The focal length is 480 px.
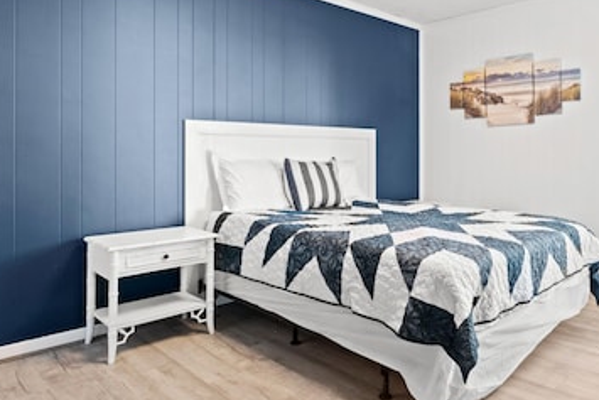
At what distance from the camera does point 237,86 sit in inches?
144

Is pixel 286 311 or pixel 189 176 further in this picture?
pixel 189 176

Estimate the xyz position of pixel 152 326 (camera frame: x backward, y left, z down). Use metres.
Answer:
(-3.30, 0.88, 0.77)

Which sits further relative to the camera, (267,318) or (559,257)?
(267,318)

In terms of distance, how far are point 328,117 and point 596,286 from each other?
8.18ft

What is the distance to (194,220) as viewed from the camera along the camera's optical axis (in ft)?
11.6

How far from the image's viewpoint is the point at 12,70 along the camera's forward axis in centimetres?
283

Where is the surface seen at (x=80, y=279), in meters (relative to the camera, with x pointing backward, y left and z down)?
(-3.13, 1.24, 0.44)

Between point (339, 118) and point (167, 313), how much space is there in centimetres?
221

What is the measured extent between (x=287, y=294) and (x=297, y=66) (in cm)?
205

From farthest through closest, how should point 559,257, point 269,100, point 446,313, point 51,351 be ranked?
1. point 269,100
2. point 51,351
3. point 559,257
4. point 446,313

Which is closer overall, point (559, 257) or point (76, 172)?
point (559, 257)

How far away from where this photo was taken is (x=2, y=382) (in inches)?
104

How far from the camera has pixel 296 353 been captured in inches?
109

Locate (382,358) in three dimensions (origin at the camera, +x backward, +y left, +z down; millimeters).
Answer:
(-2210, -388, 708)

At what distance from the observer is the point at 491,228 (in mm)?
2570

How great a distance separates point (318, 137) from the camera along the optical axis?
4.11 meters

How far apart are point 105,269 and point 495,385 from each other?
2074 millimetres

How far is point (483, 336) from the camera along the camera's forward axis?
2.04m

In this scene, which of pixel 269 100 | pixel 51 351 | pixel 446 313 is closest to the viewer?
pixel 446 313

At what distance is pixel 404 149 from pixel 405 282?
9.94 feet

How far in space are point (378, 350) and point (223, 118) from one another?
6.90ft

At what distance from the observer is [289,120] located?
13.1ft
